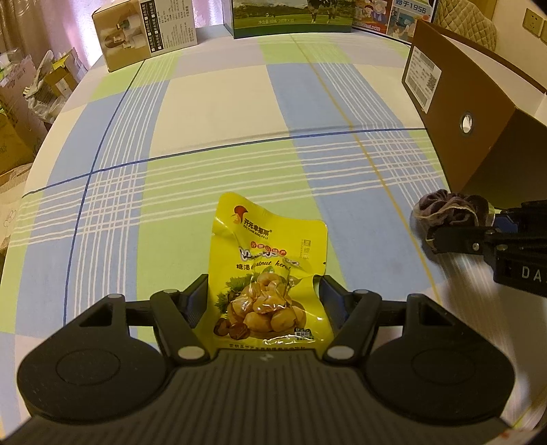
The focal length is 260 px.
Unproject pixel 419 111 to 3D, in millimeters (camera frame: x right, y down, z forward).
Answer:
(205, -144, 278)

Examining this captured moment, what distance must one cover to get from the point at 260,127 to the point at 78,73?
0.933 m

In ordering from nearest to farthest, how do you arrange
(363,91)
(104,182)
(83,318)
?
(83,318) → (104,182) → (363,91)

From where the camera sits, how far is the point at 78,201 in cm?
20.7

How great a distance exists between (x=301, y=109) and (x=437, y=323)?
261 millimetres

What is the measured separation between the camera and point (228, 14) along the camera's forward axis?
37.9 centimetres

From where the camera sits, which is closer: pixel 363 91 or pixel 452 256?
pixel 452 256

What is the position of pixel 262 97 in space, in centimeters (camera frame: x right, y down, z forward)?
(-0.6, -14.6, 28.6)

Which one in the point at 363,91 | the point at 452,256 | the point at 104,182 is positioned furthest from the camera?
the point at 363,91

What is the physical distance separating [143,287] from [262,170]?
0.138 metres

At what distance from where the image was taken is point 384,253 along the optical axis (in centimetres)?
17.9

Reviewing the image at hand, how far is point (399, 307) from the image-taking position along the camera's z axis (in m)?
0.086

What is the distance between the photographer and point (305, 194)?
209mm

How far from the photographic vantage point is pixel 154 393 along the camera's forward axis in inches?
1.67

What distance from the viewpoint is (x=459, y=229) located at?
0.138 meters

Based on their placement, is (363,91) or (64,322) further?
(363,91)

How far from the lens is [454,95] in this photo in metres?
0.190

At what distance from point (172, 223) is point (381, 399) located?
0.186 m

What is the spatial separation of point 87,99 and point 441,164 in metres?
0.518

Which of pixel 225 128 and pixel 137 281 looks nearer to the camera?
pixel 137 281

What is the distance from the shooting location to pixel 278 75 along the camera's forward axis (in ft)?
1.038

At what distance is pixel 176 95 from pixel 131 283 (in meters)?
0.247

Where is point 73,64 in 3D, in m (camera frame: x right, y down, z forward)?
(-0.718, -0.570, 0.605)
